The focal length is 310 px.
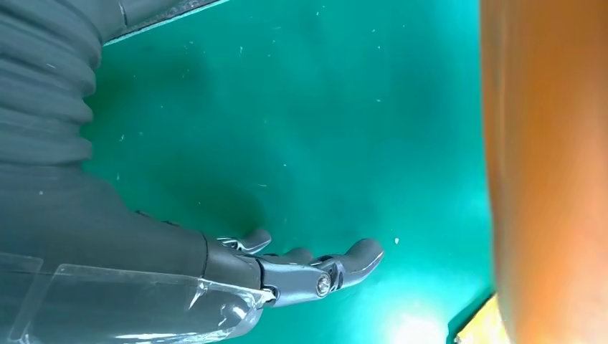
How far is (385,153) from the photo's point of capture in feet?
0.687

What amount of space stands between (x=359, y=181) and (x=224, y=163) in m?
0.091

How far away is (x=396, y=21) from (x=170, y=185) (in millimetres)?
161

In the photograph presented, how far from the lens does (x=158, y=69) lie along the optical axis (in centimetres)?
13.9

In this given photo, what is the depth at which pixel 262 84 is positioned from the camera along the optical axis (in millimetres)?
161

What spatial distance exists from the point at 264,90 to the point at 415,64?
104 mm

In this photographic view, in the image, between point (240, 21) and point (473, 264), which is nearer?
point (240, 21)

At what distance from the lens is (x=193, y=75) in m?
0.146

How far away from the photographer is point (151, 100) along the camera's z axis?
0.465 feet

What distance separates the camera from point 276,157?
0.579 ft

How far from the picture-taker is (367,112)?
0.637ft

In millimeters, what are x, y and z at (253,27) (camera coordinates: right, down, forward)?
(-24, -73, 152)

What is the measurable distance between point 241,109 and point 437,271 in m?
0.221

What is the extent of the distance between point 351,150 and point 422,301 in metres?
0.168

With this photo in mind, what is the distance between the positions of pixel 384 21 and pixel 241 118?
0.337 feet

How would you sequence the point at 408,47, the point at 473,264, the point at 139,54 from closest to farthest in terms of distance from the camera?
the point at 139,54, the point at 408,47, the point at 473,264

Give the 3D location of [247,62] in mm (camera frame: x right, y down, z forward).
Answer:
(-28, -57, 155)

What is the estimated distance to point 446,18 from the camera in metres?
0.200

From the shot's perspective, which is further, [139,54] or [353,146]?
[353,146]

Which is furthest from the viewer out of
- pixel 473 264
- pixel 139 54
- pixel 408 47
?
pixel 473 264

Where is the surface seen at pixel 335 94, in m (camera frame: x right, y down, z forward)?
(0.019, -0.048, 0.181)

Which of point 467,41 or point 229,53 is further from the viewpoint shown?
point 467,41

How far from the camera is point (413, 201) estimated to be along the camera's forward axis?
9.19 inches
